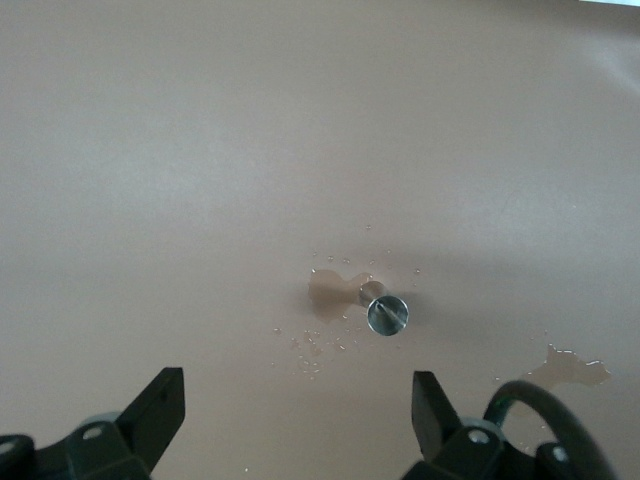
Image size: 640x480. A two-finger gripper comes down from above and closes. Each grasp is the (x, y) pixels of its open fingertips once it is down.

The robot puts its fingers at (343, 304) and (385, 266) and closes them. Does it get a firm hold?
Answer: No

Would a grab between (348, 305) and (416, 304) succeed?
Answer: Yes

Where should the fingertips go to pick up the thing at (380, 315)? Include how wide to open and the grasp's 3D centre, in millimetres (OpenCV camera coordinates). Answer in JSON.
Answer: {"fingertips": [[360, 326], [405, 292]], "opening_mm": 68, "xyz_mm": [73, 80, 474]}

